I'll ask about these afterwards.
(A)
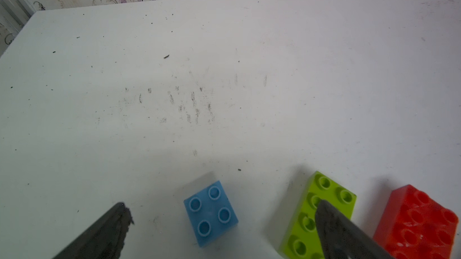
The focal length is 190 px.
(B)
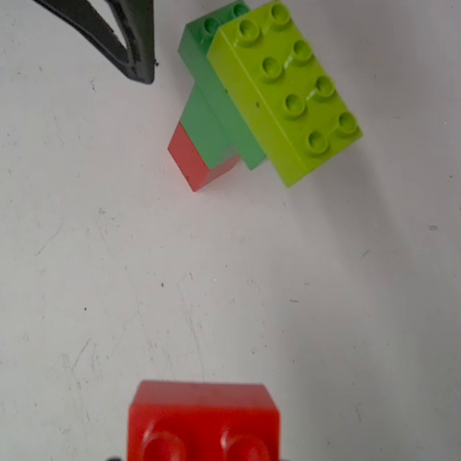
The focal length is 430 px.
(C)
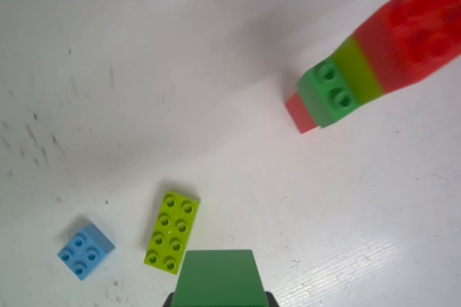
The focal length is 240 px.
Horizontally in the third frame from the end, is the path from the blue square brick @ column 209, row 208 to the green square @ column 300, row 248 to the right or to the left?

right

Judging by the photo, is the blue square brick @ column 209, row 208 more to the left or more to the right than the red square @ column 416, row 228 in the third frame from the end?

left

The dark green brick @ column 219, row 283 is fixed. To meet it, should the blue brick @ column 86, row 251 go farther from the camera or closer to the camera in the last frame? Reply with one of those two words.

closer

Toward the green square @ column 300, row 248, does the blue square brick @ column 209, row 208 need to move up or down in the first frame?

down

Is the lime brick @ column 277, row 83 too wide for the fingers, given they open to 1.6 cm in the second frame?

yes

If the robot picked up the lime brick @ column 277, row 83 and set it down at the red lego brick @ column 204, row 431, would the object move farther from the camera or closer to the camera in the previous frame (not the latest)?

closer

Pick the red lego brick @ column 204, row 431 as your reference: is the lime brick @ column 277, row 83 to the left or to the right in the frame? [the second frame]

right

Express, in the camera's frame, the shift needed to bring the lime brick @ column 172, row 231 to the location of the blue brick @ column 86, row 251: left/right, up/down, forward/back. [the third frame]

7.6 cm to the left, 1.7 cm down, 0.0 cm forward

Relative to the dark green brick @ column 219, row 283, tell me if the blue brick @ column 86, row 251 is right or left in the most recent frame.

left

